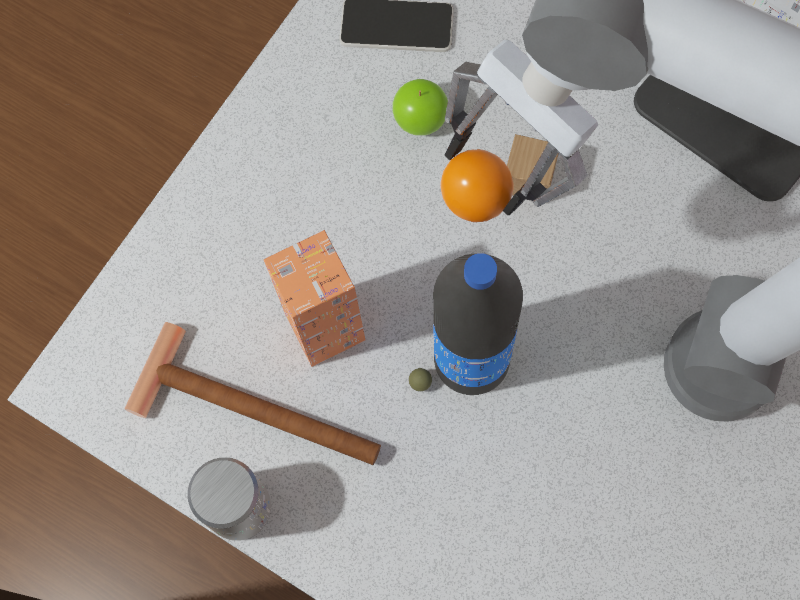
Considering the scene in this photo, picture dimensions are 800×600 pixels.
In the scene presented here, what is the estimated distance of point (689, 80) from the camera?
0.893 metres

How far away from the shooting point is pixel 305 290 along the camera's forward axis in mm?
1249

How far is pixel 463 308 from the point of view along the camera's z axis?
1.167m

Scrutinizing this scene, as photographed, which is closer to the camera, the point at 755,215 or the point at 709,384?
the point at 709,384

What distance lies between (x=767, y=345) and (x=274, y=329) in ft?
1.845

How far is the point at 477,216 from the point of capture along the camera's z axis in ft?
3.772

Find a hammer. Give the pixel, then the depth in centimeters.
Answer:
(235, 400), 139.1 centimeters

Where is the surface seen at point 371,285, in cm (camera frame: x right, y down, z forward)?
(-3.4, -1.7, 145.5)

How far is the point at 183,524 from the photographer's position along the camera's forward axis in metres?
2.261

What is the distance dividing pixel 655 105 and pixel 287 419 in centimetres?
58.8

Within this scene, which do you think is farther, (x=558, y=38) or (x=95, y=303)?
(x=95, y=303)

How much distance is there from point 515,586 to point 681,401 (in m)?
0.279

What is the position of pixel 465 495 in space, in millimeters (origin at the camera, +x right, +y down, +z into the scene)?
(73, 218, 1375)

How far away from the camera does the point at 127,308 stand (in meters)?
1.455

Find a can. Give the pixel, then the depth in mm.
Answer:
(229, 499), 1271 mm

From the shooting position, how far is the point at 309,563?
1.357m

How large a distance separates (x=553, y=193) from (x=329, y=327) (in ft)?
1.115

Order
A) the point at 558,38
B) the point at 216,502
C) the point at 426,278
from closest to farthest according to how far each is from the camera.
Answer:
1. the point at 558,38
2. the point at 216,502
3. the point at 426,278

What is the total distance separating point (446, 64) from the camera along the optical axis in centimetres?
154.3
